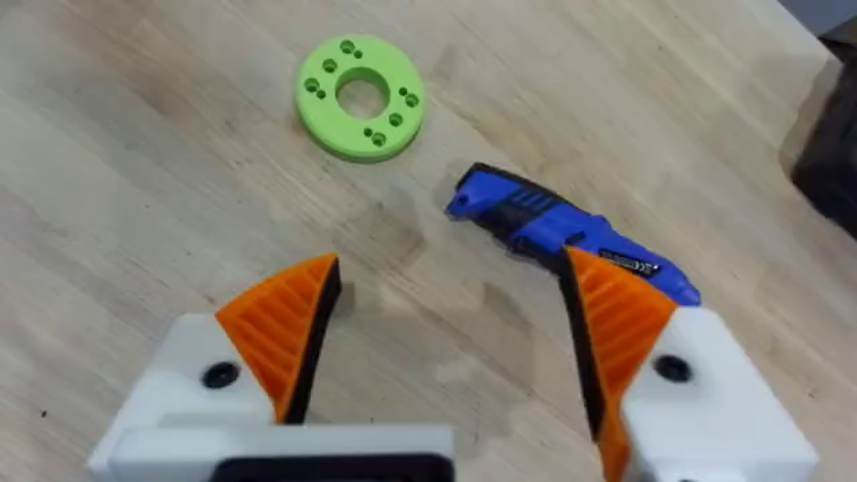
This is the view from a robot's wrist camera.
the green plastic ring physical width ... 8.9 centimeters
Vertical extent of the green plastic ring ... 2.1 centimeters
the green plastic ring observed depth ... 34.0 centimeters
